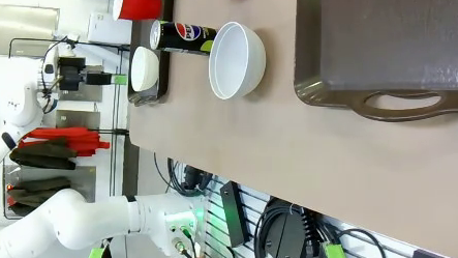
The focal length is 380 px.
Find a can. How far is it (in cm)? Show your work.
Position in the image: (172, 36)
Endpoints: (181, 52), (184, 23)
Size in pixels = √((184 - 181)² + (52 - 23)²) = 29 px
Physical size ≈ 5.0 cm
Depth = focal length · physical size / size in pixels = 380 · 5.0 / 29 = 65.5 cm
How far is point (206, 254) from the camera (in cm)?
99.2
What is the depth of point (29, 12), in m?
3.454
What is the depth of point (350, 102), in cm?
36.0
